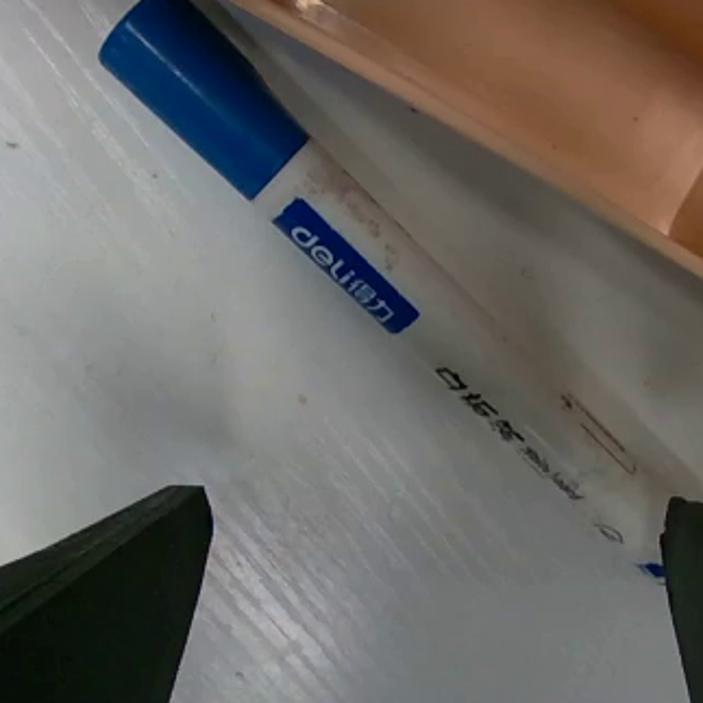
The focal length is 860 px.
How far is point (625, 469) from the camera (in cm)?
16.5
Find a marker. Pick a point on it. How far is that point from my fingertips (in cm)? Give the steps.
Where the fingertips would meet: at (428, 515), depth ≈ 14.9 cm
Marker: at (166, 51), depth ≈ 12.8 cm
Forward = object depth − fingertip depth = 12.8 − 14.9 = -2.1 cm
Right of the fingertips ≈ -3.9 cm
Down from the fingertips ≈ -7.2 cm
Distance = √(forward² + right² + down²) = √((-2.1)² + (-3.9)² + (-7.2)²) = 8.5 cm
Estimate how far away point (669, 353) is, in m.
0.169
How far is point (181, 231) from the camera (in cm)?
15.0
